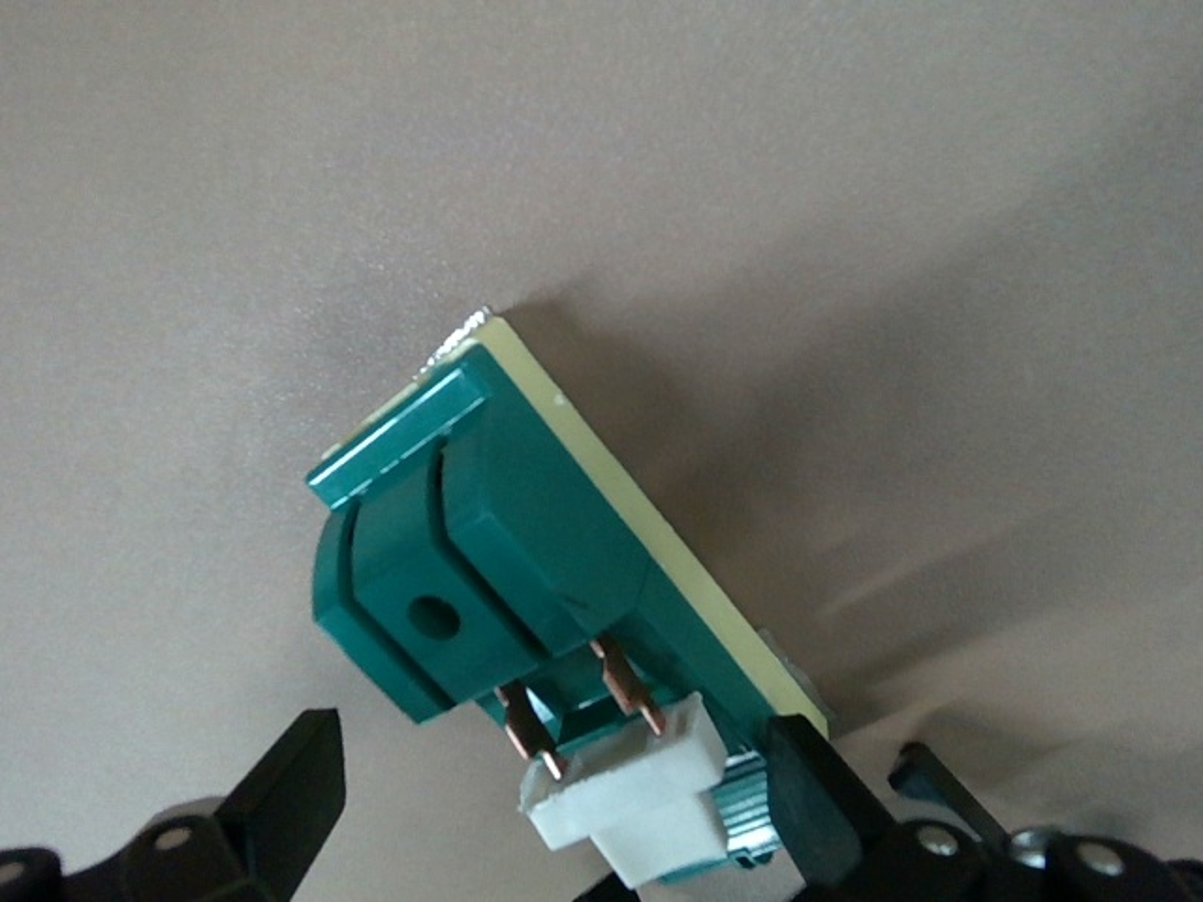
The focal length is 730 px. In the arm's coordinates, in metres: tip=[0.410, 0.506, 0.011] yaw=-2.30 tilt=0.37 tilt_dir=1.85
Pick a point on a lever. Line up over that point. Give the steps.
Lever: at (640, 799)
Going straight down, the gripper lands at: (571, 680)
Offset right in the picture ≈ 0.023 m
Offset up in the picture ≈ 0.014 m, ignoring height (the point only appears below the landing spot because of the viewpoint)
Picture right, in the arm's axes = (cos(yaw), sin(yaw)) = (cos(-2.30), sin(-2.30)) = (-0.666, -0.746)
Picture up, in the arm's axes = (-sin(yaw), cos(yaw)) = (0.746, -0.666)
Move = offset right · picture right + offset up · picture up = 0.023 · (-0.666, -0.746) + 0.014 · (0.746, -0.666) = (-0.005, -0.026) m
Target = tip + move = (0.410, 0.506) + (-0.005, -0.026) = (0.405, 0.480) m
Distance to move = √((-0.005)² + (-0.026)²) = 0.026 m
Already lined up (within 0.02 m)? 0.026 ≥ 0.02, so no
